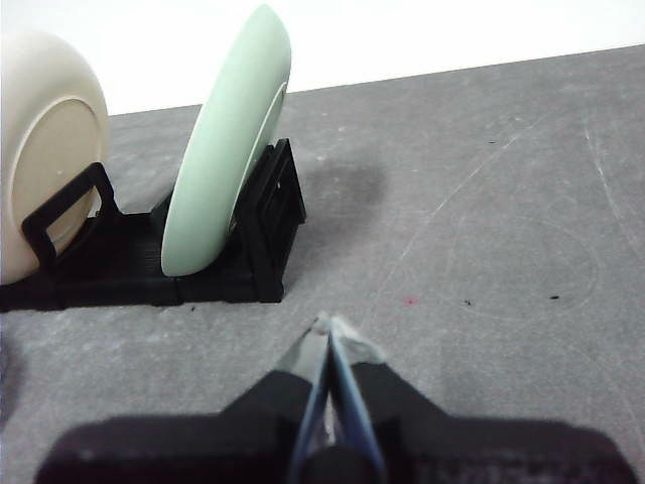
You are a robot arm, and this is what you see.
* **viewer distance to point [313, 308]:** 12.5 in
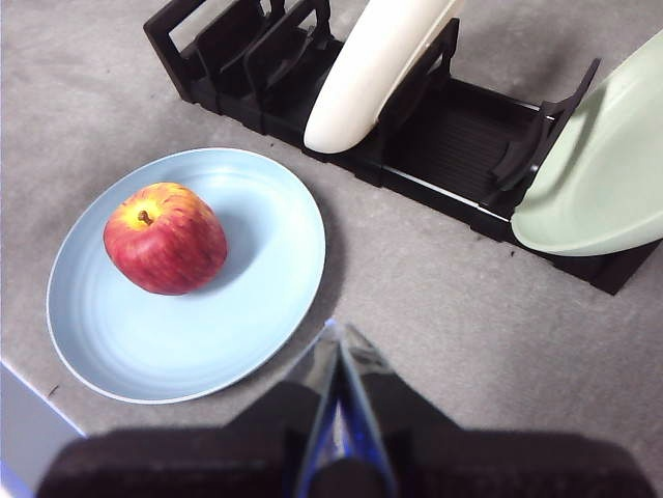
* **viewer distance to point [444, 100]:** 15.3 in
